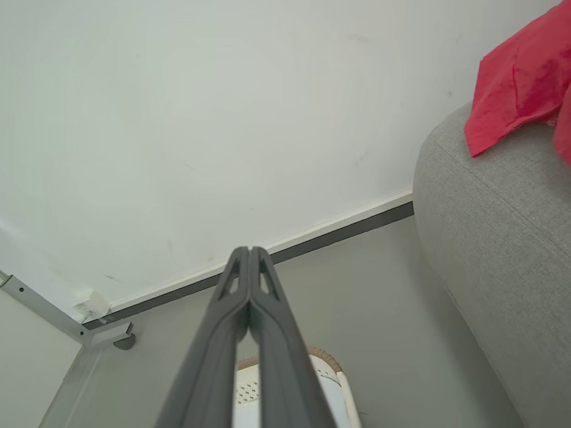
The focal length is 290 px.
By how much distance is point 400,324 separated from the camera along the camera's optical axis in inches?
21.83

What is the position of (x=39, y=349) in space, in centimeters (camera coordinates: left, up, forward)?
(68.1, -37.3, 68.8)

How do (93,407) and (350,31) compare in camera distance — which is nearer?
(350,31)

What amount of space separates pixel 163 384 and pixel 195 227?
0.417 meters

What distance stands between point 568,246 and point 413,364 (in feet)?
1.202

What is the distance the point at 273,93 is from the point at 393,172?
32.1cm

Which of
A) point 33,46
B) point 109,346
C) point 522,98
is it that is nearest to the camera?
point 522,98

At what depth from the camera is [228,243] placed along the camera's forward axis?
0.800 metres

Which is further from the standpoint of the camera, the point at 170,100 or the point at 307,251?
the point at 307,251

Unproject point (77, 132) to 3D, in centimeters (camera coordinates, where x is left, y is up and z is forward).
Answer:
(47.4, 18.9, 61.8)

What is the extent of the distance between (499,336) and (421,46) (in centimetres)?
50.3

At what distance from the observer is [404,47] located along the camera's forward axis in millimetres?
559

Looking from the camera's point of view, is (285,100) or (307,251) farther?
(307,251)

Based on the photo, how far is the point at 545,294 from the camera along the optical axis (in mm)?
215

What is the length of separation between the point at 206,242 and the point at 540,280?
27.97 inches

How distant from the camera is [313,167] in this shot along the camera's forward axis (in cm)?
68.4

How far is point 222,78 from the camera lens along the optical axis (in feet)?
1.889

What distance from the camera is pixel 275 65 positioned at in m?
0.568

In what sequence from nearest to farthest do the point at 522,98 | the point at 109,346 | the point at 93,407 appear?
the point at 522,98 < the point at 93,407 < the point at 109,346

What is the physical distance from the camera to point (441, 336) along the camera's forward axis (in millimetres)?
507

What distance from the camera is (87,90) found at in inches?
22.52

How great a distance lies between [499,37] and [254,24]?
43.5 centimetres

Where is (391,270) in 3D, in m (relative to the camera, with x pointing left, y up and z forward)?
(-0.233, -0.125, 0.659)
